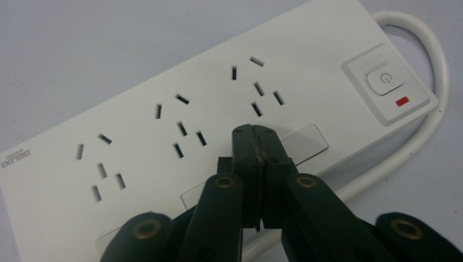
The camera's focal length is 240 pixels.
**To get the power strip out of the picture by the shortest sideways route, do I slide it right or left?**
right

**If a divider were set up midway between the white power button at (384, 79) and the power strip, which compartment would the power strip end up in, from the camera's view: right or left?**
left

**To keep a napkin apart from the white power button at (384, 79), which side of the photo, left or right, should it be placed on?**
left

